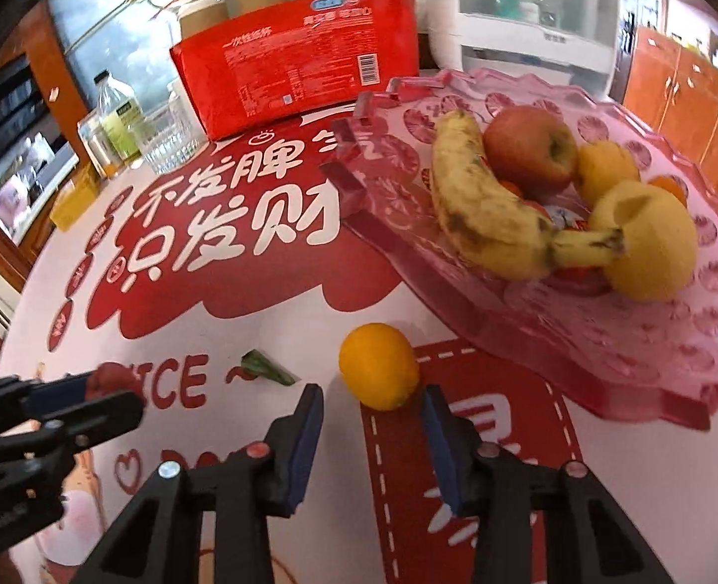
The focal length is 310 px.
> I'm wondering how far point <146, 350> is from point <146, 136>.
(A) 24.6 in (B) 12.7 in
B
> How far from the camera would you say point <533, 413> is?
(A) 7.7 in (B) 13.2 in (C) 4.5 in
C
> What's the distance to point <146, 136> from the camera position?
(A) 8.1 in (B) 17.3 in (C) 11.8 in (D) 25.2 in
C
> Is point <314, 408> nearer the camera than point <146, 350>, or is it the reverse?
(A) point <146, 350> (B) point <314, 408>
B
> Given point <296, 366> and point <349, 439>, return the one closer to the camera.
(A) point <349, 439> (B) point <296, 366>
A
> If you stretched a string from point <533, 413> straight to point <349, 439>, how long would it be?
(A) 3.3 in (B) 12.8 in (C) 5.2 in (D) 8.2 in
A
